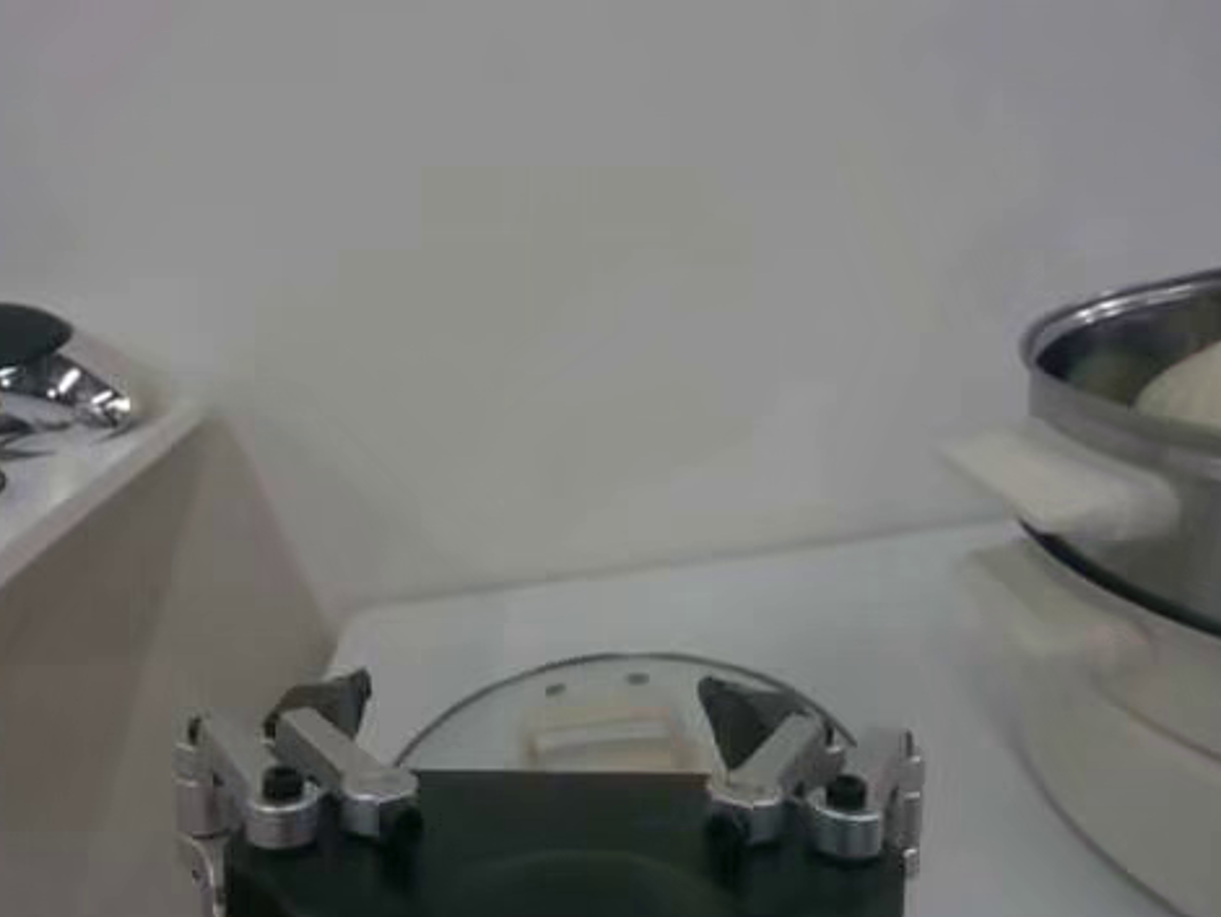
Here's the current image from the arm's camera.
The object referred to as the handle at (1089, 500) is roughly 8.0 cm long.
